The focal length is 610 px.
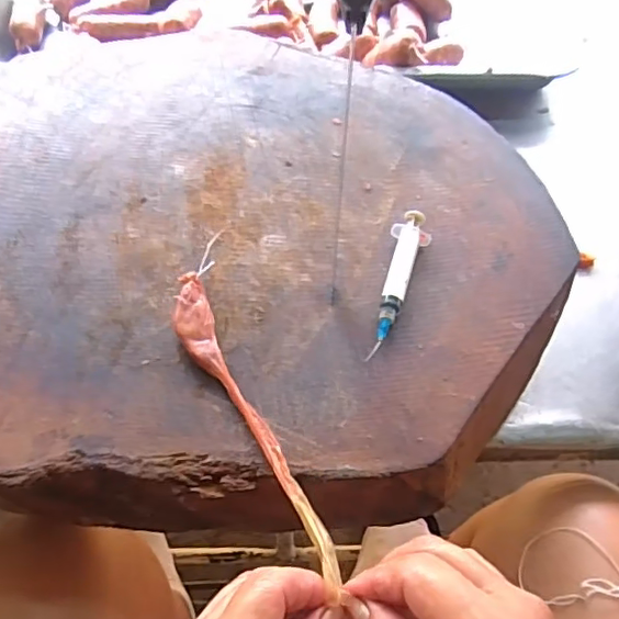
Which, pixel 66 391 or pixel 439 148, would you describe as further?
pixel 439 148

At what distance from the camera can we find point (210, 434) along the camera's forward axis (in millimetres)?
336

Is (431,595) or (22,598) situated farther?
(22,598)

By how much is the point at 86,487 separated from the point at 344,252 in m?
0.214

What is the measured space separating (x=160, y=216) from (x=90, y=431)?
0.509 feet

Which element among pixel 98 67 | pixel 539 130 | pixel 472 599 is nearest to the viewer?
pixel 472 599

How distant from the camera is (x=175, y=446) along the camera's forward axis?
331mm

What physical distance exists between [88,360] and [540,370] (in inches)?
12.95

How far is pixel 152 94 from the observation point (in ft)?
1.557

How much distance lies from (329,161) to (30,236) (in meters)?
0.214

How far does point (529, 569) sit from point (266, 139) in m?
0.362

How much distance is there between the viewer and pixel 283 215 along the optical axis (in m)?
0.421

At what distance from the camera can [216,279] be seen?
38.9 centimetres

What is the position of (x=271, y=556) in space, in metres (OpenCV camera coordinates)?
(-0.054, 0.354, 0.859)

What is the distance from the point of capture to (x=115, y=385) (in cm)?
34.8

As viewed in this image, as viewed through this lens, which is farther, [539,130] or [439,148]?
[539,130]

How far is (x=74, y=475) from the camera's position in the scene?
32.7cm

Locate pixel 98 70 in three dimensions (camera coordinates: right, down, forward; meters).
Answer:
(-0.166, -0.187, 0.486)

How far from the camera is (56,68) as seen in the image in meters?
0.484

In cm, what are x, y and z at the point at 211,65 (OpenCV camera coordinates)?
(-7.9, -19.5, 50.0)

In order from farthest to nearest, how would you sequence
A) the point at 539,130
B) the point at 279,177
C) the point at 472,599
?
the point at 539,130 > the point at 279,177 > the point at 472,599

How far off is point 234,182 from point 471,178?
16.7 cm

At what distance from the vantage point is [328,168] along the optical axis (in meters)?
0.449
